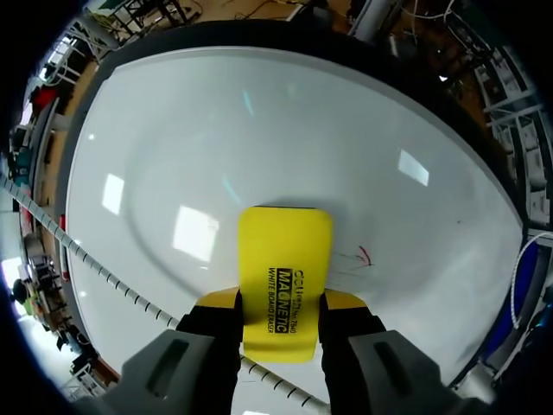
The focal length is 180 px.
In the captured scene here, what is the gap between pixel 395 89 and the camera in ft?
0.367

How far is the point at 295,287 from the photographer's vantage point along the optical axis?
0.086m

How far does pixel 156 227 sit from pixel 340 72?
7.88 inches

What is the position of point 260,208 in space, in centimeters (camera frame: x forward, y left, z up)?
(8.7, 1.0, 0.1)

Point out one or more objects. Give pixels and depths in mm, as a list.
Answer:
- eraser (285, 246): 86 mm

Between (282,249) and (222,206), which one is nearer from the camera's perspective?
(282,249)

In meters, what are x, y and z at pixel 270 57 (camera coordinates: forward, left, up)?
(0.115, 0.010, 0.133)

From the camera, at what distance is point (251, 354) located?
0.287 feet

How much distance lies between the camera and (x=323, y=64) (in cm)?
11.4

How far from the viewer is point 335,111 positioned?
0.116 m

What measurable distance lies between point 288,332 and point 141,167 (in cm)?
16.9

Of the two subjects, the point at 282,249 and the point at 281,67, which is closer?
the point at 282,249

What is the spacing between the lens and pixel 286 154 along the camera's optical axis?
11.9 cm

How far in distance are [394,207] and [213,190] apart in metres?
0.132

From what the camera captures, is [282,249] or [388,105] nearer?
[282,249]

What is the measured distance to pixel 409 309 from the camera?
120mm

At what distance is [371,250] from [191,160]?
14.9 centimetres

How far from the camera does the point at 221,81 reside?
11.7 cm
